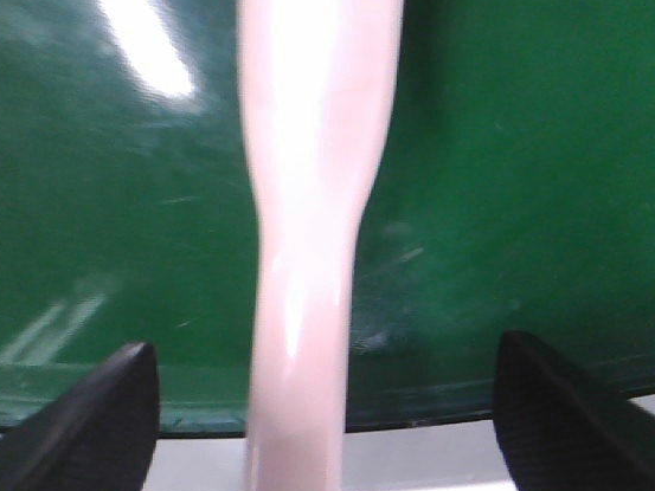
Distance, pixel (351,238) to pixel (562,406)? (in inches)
Approximately 2.8 inches

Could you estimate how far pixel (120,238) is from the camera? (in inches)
Approximately 8.2 inches

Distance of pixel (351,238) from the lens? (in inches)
Approximately 6.0 inches

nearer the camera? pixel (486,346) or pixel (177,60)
Pixel (177,60)

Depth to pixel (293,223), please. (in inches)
Approximately 5.9 inches

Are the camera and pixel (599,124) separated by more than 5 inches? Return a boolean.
True

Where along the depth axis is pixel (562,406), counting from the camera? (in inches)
Approximately 3.8 inches

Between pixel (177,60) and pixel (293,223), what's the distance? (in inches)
Approximately 3.2 inches

